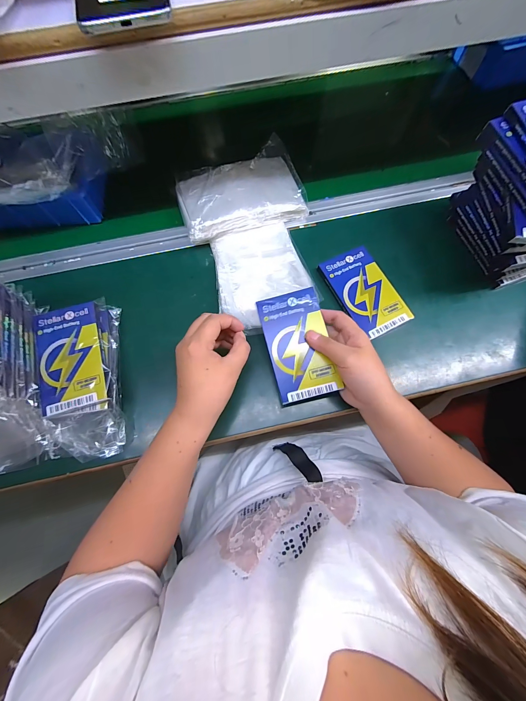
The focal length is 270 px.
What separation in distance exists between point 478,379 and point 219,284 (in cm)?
37.6

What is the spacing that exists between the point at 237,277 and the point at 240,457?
10.69 inches

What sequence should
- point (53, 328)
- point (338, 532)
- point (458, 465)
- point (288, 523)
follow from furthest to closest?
point (53, 328)
point (458, 465)
point (288, 523)
point (338, 532)

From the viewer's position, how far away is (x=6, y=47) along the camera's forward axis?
227mm

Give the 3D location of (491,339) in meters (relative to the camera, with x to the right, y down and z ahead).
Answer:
(0.317, -0.015, 0.379)

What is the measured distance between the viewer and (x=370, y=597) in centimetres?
17.3

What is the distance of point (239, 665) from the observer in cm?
15.2

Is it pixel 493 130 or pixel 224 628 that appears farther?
pixel 493 130

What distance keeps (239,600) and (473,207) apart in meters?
0.527

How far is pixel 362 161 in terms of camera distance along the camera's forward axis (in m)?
0.795

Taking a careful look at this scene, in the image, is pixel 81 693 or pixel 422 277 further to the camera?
pixel 422 277

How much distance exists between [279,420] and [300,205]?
12.68 inches

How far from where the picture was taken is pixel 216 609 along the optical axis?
0.587 feet

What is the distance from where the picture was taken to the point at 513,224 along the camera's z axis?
314 millimetres

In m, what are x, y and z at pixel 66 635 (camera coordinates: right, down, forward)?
(-0.140, 0.203, 0.195)

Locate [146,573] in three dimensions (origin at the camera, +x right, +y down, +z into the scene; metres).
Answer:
(-0.107, 0.204, 0.251)

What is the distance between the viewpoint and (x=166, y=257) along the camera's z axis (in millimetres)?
425

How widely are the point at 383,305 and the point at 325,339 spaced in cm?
12.4

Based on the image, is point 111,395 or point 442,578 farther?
point 111,395

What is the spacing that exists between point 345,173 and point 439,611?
0.975 meters

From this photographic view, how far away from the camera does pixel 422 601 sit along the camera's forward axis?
0.165m

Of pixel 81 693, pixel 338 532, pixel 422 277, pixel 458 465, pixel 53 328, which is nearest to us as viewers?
pixel 81 693

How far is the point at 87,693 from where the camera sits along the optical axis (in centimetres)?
14.6
